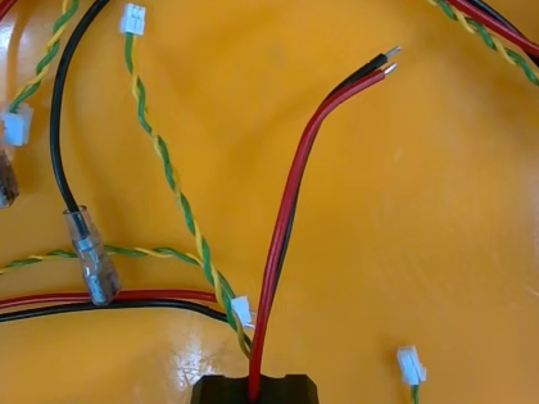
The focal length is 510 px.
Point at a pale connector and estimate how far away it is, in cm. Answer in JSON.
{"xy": [100, 277], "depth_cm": 10.9}
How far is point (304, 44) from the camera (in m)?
0.10
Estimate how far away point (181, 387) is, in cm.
13.1
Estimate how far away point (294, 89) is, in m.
0.11
